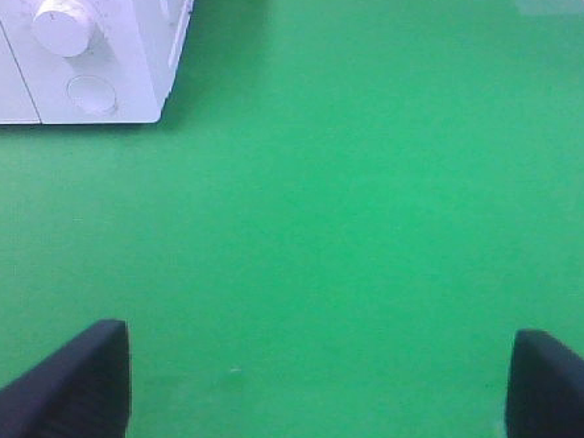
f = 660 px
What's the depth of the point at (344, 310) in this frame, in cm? 40.8
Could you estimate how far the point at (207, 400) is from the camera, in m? 0.375
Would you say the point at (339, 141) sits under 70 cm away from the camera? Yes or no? Yes.
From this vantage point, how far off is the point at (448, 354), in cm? 38.5
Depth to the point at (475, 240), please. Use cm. 43.9
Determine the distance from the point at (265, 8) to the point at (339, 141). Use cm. 20.4
